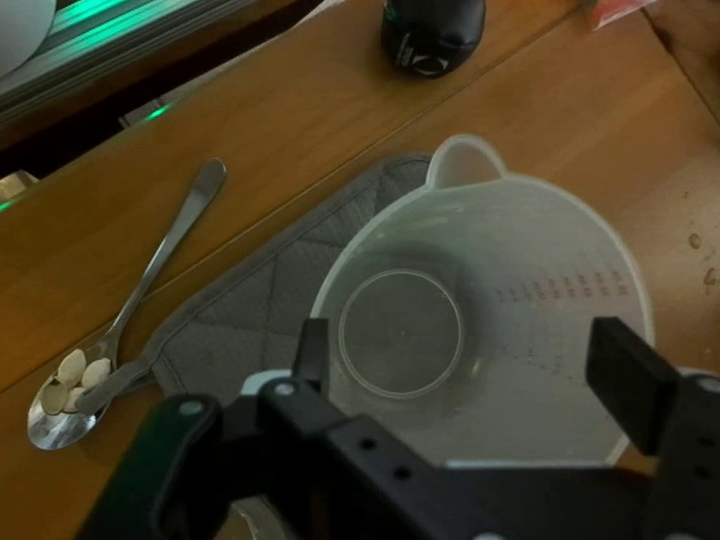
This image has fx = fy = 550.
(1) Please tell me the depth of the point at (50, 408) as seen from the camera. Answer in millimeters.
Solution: 273 mm
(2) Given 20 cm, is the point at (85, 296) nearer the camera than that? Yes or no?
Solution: No
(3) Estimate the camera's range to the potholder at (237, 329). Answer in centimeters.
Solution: 30.3 cm
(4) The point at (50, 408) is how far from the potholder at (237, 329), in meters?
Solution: 0.098 m
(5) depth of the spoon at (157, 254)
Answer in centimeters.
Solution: 29.9 cm
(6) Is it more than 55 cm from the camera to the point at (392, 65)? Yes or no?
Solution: No
